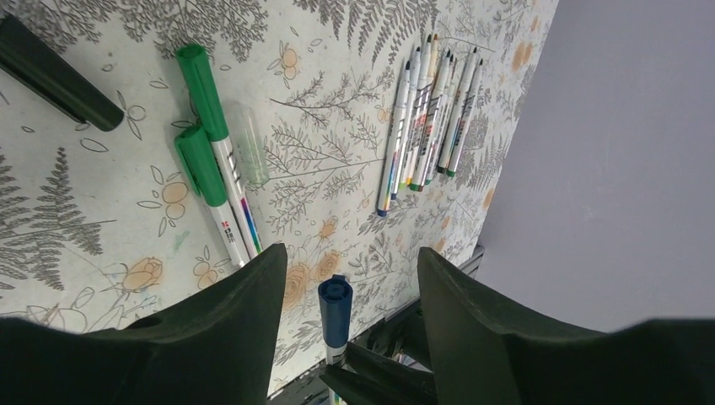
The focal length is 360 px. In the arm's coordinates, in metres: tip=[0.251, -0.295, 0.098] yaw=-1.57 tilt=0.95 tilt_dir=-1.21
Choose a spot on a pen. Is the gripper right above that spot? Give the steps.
Pen: pixel (192, 145)
Where the gripper would land: (234, 190)
Offset right in the image: about -0.015 m
Offset up in the image: about 0.031 m
Image right, in the arm's axes = (cos(yaw), sin(yaw)) = (cos(-1.57), sin(-1.57)) = (0.001, -1.000)
Image up, in the arm's axes = (-sin(yaw), cos(yaw)) = (1.000, 0.001)
Move = offset right * image right + offset up * image up = -0.015 * (0.001, -1.000) + 0.031 * (1.000, 0.001) = (0.031, 0.015) m
Target = tip + move = (0.251, -0.295) + (0.031, 0.015) = (0.282, -0.280) m
Distance to move = sqrt(0.031^2 + 0.015^2) = 0.034 m
Lined up (within 0.02 m)? 0.034 >= 0.02, so no
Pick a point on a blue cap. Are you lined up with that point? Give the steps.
Blue cap: pixel (334, 288)
Where the gripper would land: (234, 190)
Offset right in the image: about -0.021 m (as if seen from straight overhead; perspective puts the point's pixel right of the landing spot)
Offset up in the image: about 0.001 m
Image right, in the arm's axes = (cos(yaw), sin(yaw)) = (cos(-1.57), sin(-1.57)) = (0.001, -1.000)
Image up, in the arm's axes = (-sin(yaw), cos(yaw)) = (1.000, 0.001)
Move = offset right * image right + offset up * image up = -0.021 * (0.001, -1.000) + 0.001 * (1.000, 0.001) = (0.001, 0.021) m
Target = tip + move = (0.251, -0.295) + (0.001, 0.021) = (0.252, -0.274) m
Distance to move = sqrt(0.001^2 + 0.021^2) = 0.021 m
Lined up (within 0.02 m)? 0.021 >= 0.02, so no
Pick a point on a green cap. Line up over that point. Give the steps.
Green cap: pixel (192, 56)
Where the gripper would land: (234, 190)
Offset right in the image: about -0.006 m
Offset up in the image: about 0.067 m
Image right, in the arm's axes = (cos(yaw), sin(yaw)) = (cos(-1.57), sin(-1.57)) = (0.001, -1.000)
Image up, in the arm's axes = (-sin(yaw), cos(yaw)) = (1.000, 0.001)
Move = offset right * image right + offset up * image up = -0.006 * (0.001, -1.000) + 0.067 * (1.000, 0.001) = (0.067, 0.006) m
Target = tip + move = (0.251, -0.295) + (0.067, 0.006) = (0.318, -0.289) m
Distance to move = sqrt(0.067^2 + 0.006^2) = 0.067 m
Lined up to begin with (within 0.02 m)? 0.067 >= 0.02, so no
